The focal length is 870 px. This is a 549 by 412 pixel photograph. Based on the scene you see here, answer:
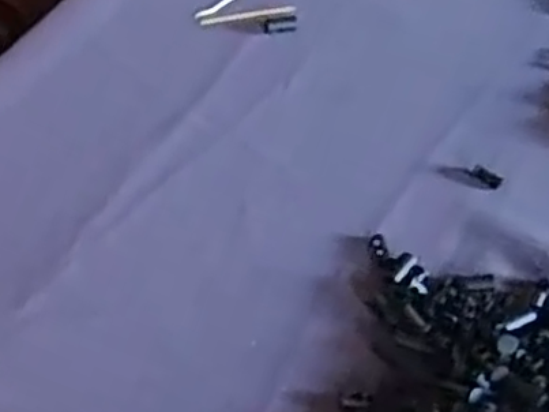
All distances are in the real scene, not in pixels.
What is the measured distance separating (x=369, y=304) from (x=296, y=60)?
169 mm

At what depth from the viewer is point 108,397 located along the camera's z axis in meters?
0.390

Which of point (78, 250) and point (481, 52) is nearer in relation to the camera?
point (78, 250)

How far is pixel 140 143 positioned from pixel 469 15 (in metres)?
0.221

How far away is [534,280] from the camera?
1.489 feet

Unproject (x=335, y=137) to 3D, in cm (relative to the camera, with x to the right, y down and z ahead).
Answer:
(3.1, -3.7, 49.7)

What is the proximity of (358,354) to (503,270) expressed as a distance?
0.092 metres

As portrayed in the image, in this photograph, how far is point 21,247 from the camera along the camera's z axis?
16.50 inches

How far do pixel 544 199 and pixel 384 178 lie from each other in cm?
8.2

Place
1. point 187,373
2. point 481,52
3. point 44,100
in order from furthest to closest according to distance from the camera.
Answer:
point 481,52 → point 44,100 → point 187,373

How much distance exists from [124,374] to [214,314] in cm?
5.5

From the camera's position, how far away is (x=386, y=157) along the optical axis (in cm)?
49.1

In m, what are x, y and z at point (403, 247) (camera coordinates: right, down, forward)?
(0.063, 0.022, 0.455)

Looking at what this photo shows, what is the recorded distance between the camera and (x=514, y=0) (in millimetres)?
577

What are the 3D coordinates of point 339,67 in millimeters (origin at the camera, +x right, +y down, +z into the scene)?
(35, -79, 527)

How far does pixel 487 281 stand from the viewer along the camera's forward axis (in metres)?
0.447

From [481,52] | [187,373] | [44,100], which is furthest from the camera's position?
[481,52]

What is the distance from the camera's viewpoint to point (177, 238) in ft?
1.464

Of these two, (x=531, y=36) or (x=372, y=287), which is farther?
(x=531, y=36)

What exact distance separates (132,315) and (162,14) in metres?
0.207

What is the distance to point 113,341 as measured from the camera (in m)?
0.407

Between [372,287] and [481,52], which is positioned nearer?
[372,287]

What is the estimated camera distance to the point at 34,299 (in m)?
0.408
